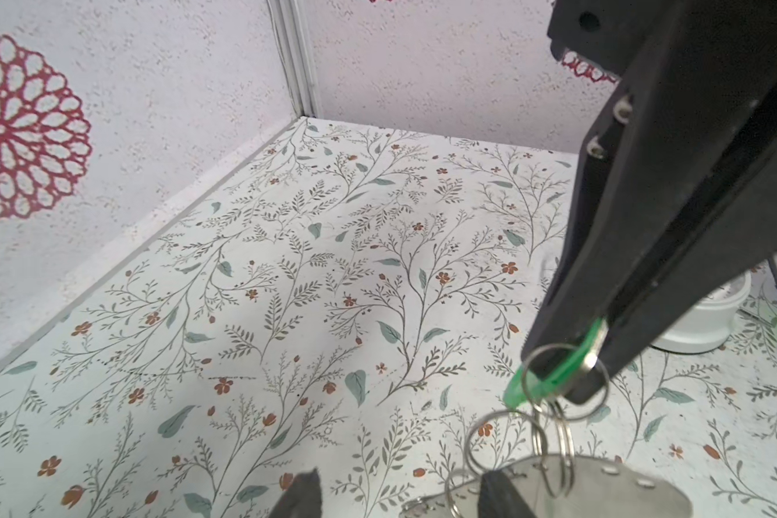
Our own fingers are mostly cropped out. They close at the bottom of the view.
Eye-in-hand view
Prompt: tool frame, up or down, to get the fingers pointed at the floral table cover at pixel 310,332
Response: It's down in the gripper's frame.

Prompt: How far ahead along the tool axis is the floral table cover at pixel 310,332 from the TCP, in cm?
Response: The floral table cover at pixel 310,332: 26.9 centimetres.

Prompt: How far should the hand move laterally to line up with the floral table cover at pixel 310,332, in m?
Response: Approximately 0.086 metres to the left.

